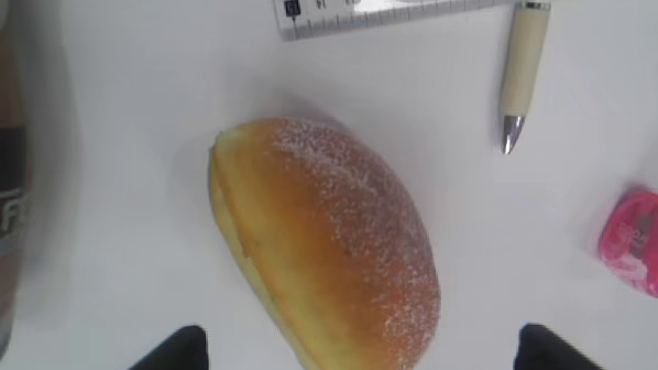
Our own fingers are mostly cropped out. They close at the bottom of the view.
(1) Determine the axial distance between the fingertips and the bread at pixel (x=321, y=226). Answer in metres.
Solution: 0.047 metres
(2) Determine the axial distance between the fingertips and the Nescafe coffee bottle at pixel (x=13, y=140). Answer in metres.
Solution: 0.056 metres
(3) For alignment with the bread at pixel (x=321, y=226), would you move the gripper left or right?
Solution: Left
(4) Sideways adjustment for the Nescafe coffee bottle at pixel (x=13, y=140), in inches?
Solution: Left 4.0 inches
